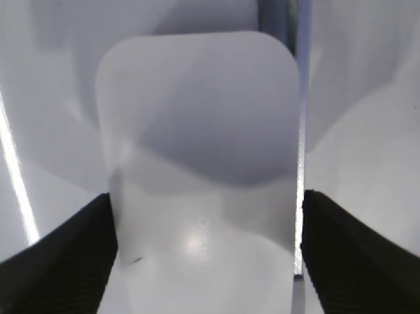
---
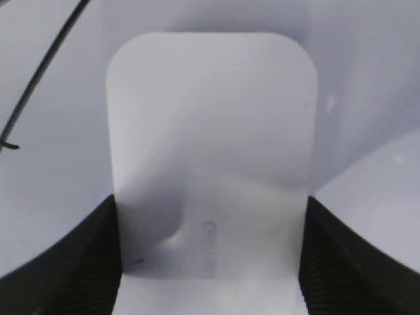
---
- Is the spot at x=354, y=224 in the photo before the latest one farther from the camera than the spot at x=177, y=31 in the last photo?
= No
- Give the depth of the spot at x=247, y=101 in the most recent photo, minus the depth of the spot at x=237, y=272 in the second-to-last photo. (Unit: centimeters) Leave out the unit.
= -2.1
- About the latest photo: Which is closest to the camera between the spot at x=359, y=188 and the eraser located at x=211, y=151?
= eraser located at x=211, y=151
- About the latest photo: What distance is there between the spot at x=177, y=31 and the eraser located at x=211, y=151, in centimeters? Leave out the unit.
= 4.8
